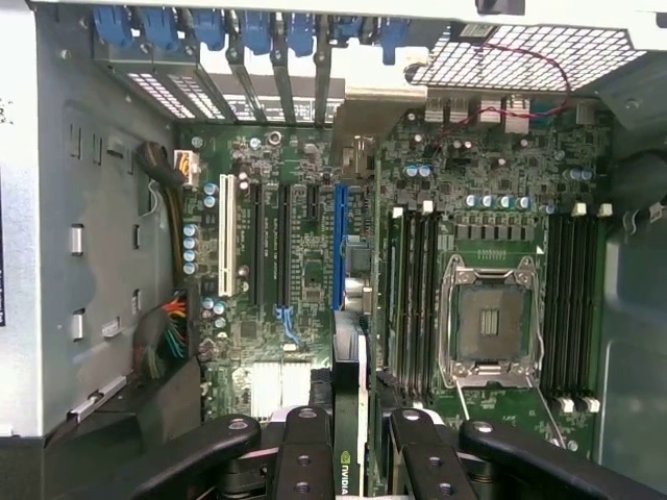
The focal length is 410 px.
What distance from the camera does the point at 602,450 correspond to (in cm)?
31.5

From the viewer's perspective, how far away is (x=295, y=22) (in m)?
0.175

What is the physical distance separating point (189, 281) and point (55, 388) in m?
0.134

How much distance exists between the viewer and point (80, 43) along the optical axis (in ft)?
0.580

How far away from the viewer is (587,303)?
31.2cm

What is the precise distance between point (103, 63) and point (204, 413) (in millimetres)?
240

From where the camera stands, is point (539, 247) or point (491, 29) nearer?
point (491, 29)

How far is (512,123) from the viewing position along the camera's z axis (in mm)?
276

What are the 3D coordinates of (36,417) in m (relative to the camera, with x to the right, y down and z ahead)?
(-0.115, 0.063, 0.157)

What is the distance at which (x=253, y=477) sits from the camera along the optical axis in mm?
94

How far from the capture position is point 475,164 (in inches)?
12.04

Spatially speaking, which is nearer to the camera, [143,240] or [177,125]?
[143,240]

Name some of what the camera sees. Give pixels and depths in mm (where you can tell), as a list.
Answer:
- open socket [490, 322]: 312 mm
- motherboard [314, 209]: 300 mm
- gpu [344, 474]

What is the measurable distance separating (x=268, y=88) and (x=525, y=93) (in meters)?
0.170

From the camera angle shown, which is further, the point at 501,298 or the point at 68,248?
the point at 501,298

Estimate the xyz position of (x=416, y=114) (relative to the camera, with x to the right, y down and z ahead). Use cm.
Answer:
(6.1, -10.3, 29.8)

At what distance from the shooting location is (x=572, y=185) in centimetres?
31.1

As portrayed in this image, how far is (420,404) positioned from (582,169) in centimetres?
21.5
